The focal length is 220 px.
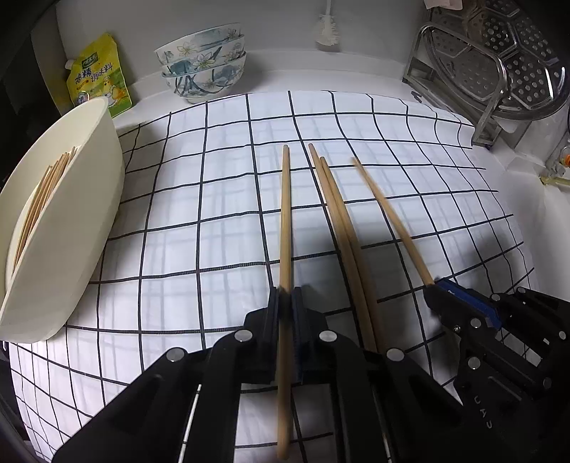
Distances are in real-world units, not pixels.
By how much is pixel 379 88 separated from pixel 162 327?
439 millimetres

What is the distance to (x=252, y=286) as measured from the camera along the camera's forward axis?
13.2 centimetres

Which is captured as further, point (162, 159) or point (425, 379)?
point (162, 159)

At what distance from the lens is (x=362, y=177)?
0.175 m

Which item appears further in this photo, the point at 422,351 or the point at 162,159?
the point at 162,159

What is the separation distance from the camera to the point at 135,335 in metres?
0.112

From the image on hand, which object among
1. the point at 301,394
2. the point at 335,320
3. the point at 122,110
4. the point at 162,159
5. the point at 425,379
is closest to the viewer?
the point at 425,379

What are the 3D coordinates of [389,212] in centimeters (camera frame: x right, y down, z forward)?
(8.3, -2.1, 15.8)

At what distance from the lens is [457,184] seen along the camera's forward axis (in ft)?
0.587

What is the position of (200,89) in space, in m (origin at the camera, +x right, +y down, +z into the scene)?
(-0.103, -0.183, 0.206)

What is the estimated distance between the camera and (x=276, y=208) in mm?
158

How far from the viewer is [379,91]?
0.917 ft

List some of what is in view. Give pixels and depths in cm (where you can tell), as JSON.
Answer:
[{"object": "black grid", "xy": [221, 199], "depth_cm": 16.1}, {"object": "cream oval plastic bin", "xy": [82, 228]}, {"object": "yellow-green pouch", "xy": [100, 75]}, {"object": "perforated tray", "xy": [525, 74]}]

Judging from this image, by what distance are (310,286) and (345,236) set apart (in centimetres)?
4.3

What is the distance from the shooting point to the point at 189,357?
0.220ft

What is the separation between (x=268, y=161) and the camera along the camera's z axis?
0.181m

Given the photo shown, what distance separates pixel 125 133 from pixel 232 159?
6.82 inches

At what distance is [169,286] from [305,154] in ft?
0.509
